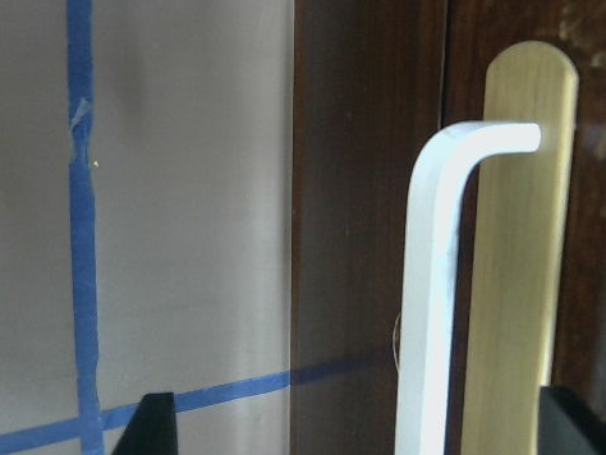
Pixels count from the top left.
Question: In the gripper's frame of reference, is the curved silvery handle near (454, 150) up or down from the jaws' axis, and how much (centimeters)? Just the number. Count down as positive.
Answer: -6.9

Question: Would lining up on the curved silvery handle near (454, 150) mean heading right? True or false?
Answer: true

